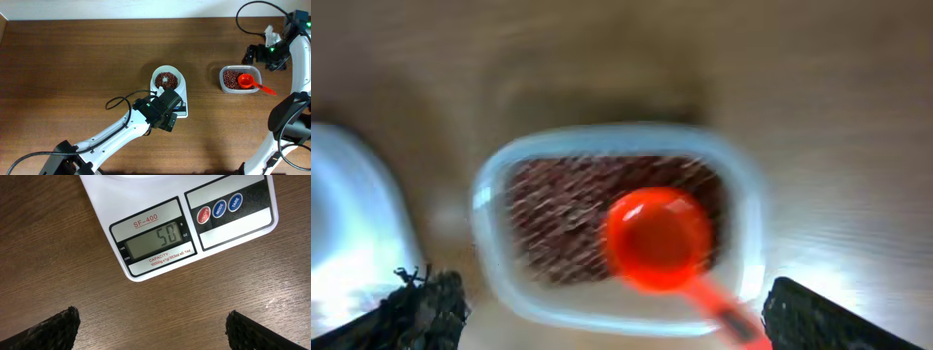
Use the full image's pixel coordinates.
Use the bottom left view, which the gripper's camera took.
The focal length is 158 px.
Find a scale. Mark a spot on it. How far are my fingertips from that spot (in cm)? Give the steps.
Where the fingertips would meet: pixel (153, 319), depth ≈ 9.5 cm
Scale: pixel (145, 194), depth ≈ 13.8 cm
Forward = object depth - fingertip depth = 13.8 - 9.5 = 4.3 cm
Right of the fingertips ≈ -0.8 cm
Down from the fingertips ≈ -9.4 cm
Straight-line distance = √(forward² + right² + down²) = √(4.3² + (-0.8)² + (-9.4)²) = 10.4 cm
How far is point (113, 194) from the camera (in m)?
0.140
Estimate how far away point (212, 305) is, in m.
0.177
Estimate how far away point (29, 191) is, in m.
0.165
